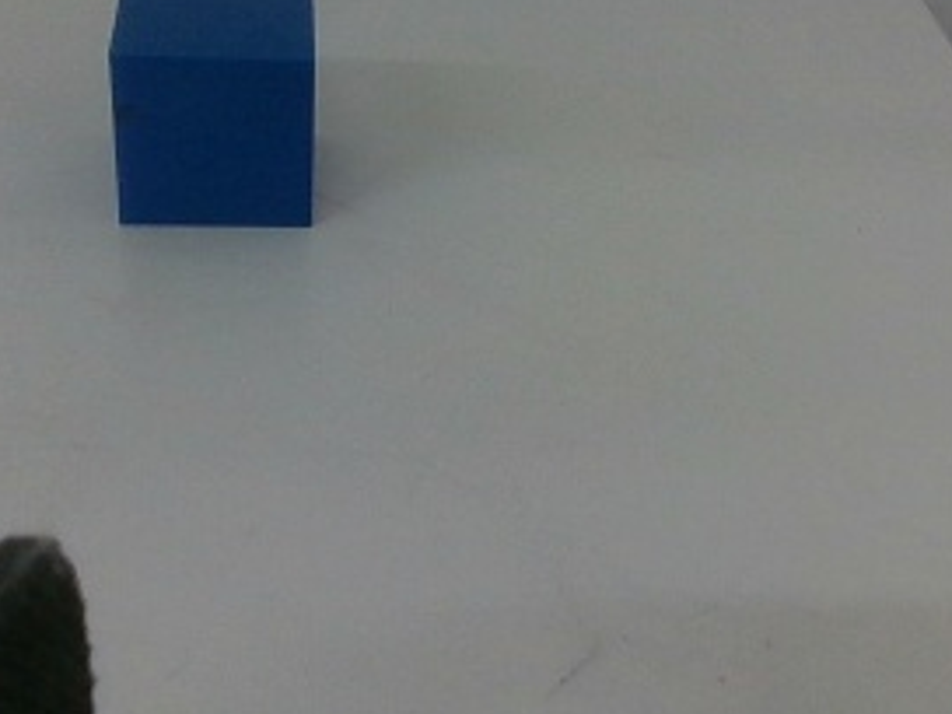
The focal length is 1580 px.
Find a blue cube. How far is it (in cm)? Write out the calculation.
Position in the image: (222, 96)
Endpoints: (113, 98), (313, 98)
Apparent size = 313 − 113 = 200 px
Physical size ≈ 5.1 cm
Distance from the camera = focal length × physical size ÷ apparent size = 1580 × 5.1 ÷ 200 = 40.3 cm
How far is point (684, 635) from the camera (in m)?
0.314
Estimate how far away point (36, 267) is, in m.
0.406
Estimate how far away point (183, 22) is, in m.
0.422
